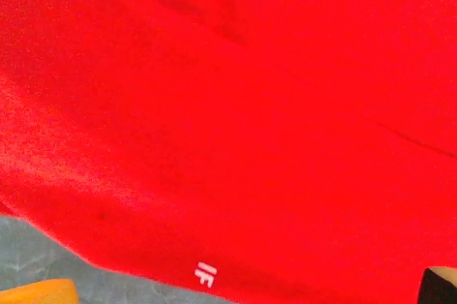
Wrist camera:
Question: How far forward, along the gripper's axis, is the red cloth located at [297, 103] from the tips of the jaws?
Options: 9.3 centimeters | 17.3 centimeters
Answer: 9.3 centimeters

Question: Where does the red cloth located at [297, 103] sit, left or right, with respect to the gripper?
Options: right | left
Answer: right

